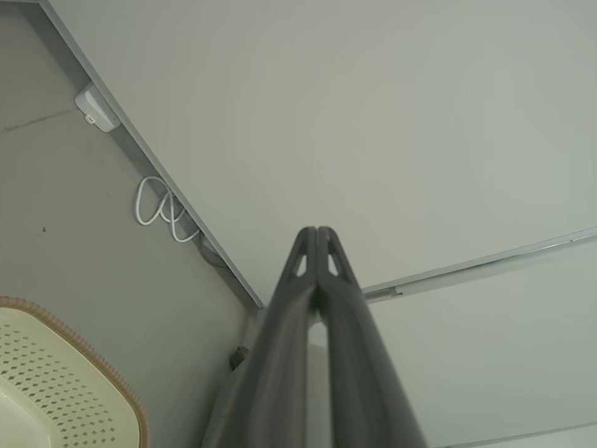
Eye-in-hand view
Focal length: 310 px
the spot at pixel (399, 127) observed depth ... 25.2 inches
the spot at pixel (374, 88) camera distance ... 23.6 inches
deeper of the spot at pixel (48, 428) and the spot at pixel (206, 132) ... The spot at pixel (206, 132)
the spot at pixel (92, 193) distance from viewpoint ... 25.5 inches
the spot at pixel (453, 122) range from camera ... 24.4 inches
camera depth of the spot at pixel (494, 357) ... 40.7 inches
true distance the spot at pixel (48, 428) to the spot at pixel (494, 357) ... 48.3 inches
